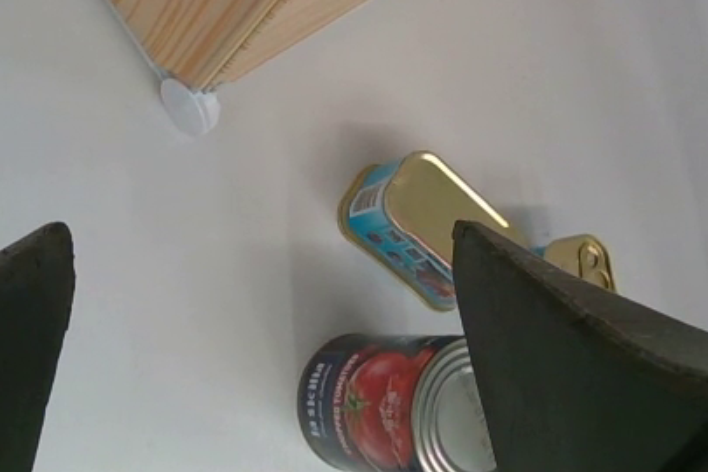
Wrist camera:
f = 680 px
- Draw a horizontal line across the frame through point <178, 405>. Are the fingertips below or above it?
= Above.
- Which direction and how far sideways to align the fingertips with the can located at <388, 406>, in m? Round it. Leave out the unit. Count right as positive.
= 0.05
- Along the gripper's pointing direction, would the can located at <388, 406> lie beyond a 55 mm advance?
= No.
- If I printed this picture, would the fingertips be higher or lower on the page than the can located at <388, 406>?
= Higher.
